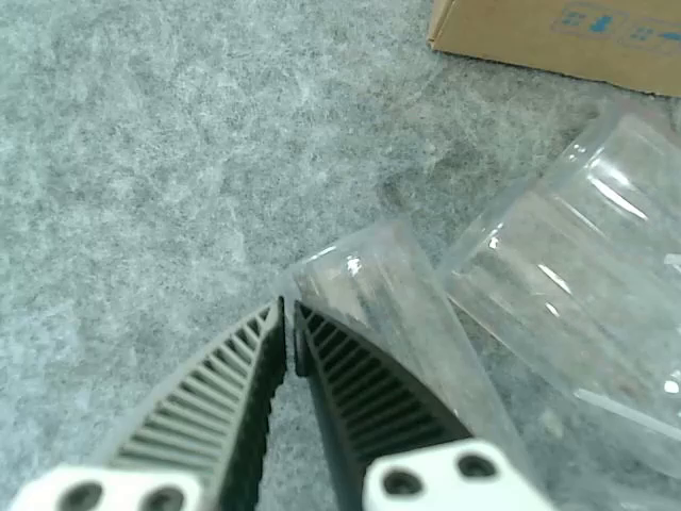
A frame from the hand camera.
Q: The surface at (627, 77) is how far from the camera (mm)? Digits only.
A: 163
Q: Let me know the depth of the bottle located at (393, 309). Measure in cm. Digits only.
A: 15.1
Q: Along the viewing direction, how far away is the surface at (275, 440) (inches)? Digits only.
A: 5.6
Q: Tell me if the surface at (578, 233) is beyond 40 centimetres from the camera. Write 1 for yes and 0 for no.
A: 0
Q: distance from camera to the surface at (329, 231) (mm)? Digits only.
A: 156
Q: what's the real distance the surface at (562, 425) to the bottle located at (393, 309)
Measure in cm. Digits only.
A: 6.1
